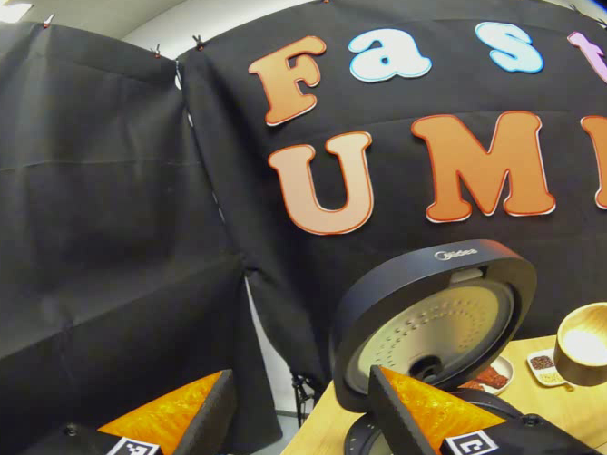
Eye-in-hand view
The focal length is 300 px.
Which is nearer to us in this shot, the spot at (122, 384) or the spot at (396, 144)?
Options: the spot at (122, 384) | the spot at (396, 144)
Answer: the spot at (122, 384)
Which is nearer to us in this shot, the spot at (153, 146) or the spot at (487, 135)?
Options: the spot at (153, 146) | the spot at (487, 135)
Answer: the spot at (487, 135)
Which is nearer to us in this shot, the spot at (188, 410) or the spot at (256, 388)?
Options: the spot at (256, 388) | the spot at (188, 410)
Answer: the spot at (188, 410)
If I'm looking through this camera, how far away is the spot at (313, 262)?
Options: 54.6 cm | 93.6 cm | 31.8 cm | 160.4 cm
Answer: 93.6 cm
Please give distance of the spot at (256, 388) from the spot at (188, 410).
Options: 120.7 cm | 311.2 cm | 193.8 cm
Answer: 120.7 cm
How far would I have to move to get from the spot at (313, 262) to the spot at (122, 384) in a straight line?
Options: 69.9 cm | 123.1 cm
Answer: 69.9 cm
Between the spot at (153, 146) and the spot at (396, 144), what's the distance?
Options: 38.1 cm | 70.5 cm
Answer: 70.5 cm
